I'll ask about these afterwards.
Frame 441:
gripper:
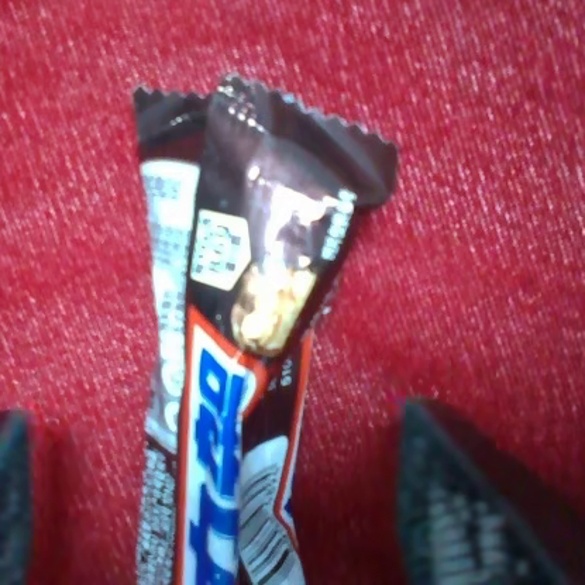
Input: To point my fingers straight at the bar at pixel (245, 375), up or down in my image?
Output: Needs to go up.
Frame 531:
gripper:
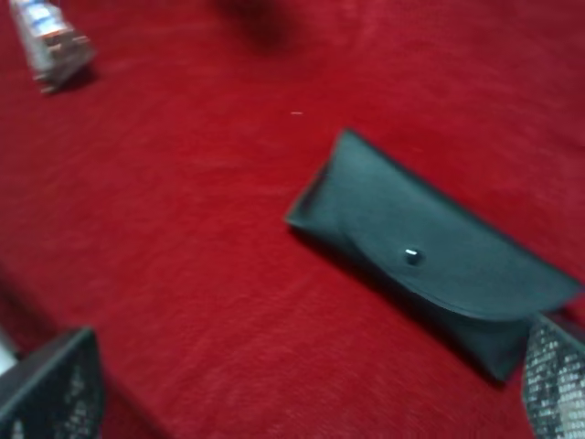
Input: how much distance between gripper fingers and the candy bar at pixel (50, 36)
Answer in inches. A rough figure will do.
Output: 14 in, roughly.
